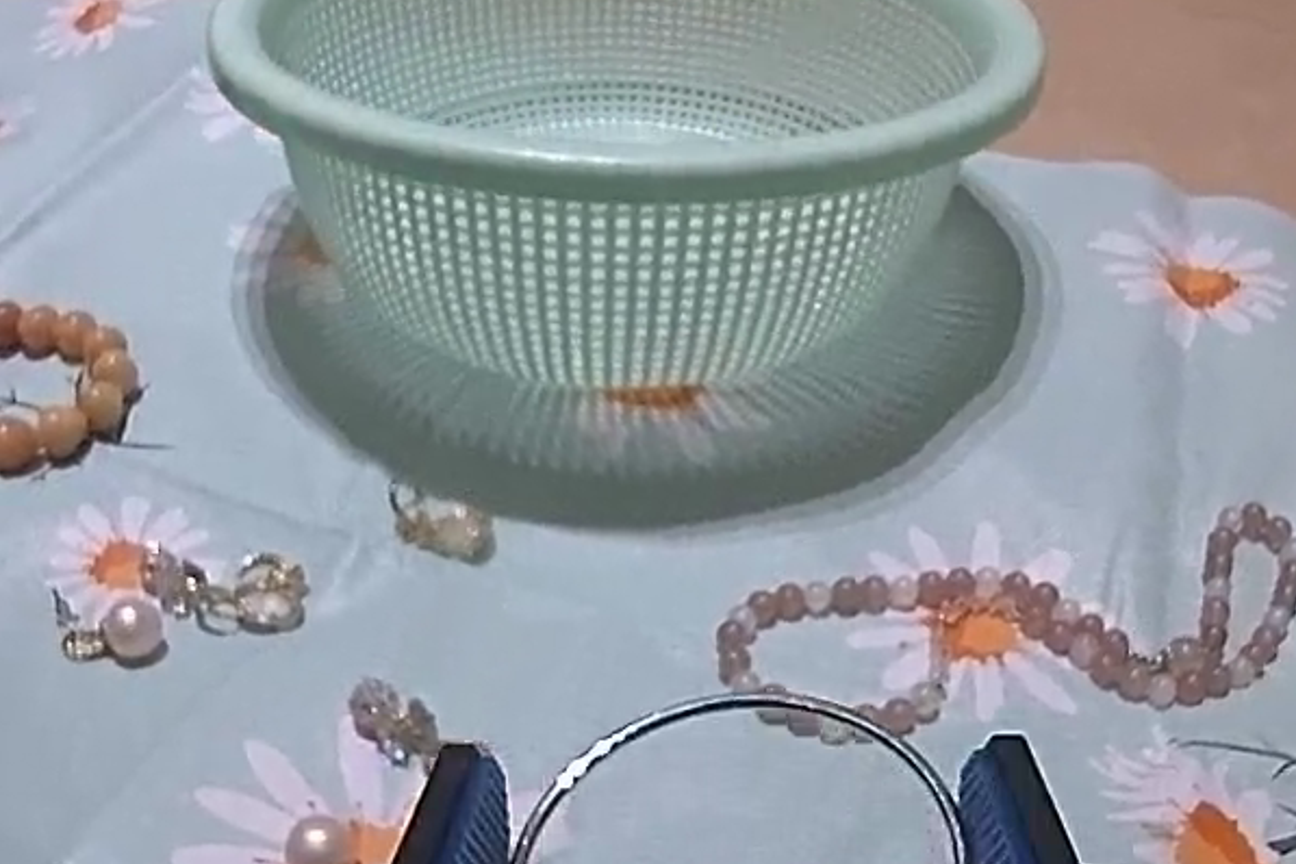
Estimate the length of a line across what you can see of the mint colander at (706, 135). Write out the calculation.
Actual size ≈ 15.1 cm
Edge pixels: (276, 135), (999, 135)
Size in pixels = 999 − 276 = 723 px
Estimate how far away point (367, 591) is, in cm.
26.6
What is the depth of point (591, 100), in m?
0.428
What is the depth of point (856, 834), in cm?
22.5
